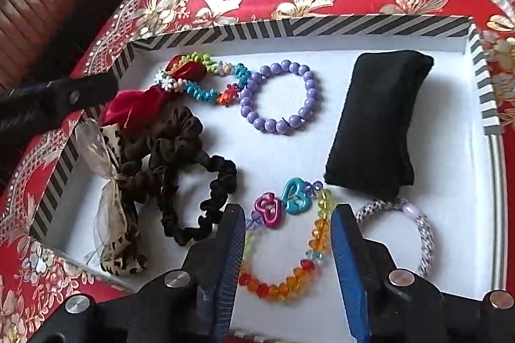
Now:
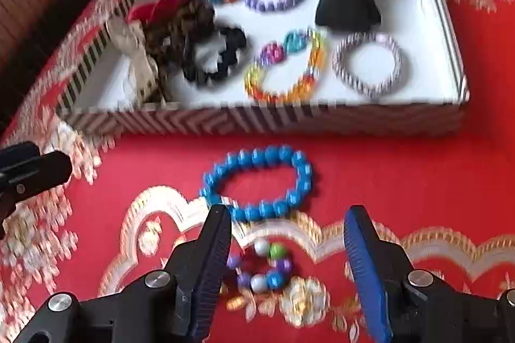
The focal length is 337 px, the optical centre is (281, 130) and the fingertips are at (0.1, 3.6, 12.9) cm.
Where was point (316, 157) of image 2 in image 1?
out of view
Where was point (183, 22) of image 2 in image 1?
[163, 141]
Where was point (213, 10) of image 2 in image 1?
[200, 123]
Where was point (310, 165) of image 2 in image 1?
out of view
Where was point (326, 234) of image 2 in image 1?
out of view
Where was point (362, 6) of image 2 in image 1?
[390, 158]
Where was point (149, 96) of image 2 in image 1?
[121, 252]
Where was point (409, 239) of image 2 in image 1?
out of view
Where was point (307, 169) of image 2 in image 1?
out of view
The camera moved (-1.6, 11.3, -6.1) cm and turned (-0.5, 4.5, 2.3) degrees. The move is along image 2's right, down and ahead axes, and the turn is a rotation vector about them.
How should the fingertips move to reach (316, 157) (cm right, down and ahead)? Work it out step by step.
Same point in image 1: out of view, so can't triangulate
Estimated depth ≈ 21.4 cm
Right of the camera = (x − centre x) × depth ÷ focal length = (316 − 281) × 21.4 ÷ 337 = 2.2 cm
Down from the camera = (y − centre y) × depth ÷ focal length = (157 − 130) × 21.4 ÷ 337 = 1.7 cm
From the fingertips = (right, down, depth) − fingertips = (2.2, 1.7, 21.4) − (0.1, 3.6, 12.9) = (2.1, -1.9, 8.5) cm
Between the fingers? no
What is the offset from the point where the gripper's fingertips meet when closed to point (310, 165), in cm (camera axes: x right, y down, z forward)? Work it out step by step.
Same point in image 1: out of view, so can't triangulate
Estimated depth ≈ 20.6 cm
Right of the camera = (x − centre x) × depth ÷ focal length = (310 − 281) × 20.6 ÷ 337 = 1.8 cm
Down from the camera = (y − centre y) × depth ÷ focal length = (165 − 130) × 20.6 ÷ 337 = 2.1 cm
From the fingertips = (right, down, depth) − fingertips = (1.8, 2.1, 20.6) − (0.1, 3.6, 12.9) = (1.7, -1.5, 7.7) cm
Between the fingers? no
